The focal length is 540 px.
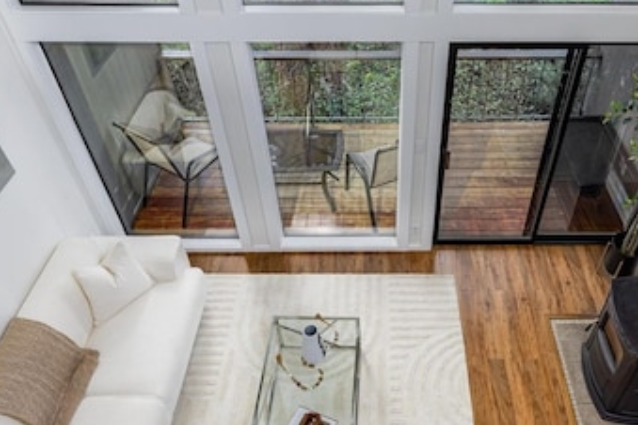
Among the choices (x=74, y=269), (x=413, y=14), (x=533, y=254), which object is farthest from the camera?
(x=533, y=254)

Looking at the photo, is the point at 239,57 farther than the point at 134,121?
No

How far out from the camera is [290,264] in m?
4.12

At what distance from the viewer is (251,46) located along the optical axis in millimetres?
3076

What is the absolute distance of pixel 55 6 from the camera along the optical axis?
3016 mm

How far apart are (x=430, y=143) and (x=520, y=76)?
69 cm

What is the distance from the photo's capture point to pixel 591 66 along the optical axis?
302 cm

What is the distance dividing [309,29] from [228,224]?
1.84 m

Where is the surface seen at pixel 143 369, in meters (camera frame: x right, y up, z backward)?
(-0.91, -0.81, -3.05)

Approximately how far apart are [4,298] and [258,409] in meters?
1.43

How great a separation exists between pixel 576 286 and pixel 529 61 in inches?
66.2

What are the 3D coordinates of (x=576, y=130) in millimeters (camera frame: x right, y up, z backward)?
(1715, 546, -3391)

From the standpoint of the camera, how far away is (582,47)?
2896mm

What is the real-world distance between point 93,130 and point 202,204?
0.93 m

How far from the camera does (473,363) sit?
3391mm

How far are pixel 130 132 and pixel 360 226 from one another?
1.76m

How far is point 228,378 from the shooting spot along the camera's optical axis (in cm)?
348

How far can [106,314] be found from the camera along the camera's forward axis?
3.30 metres

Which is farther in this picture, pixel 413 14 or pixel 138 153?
pixel 138 153

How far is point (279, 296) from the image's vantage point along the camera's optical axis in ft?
12.8

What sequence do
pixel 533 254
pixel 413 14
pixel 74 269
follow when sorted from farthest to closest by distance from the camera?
pixel 533 254, pixel 74 269, pixel 413 14

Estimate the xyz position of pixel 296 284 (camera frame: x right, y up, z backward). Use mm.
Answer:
(-141, -501, -3960)

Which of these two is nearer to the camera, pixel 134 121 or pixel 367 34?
pixel 367 34
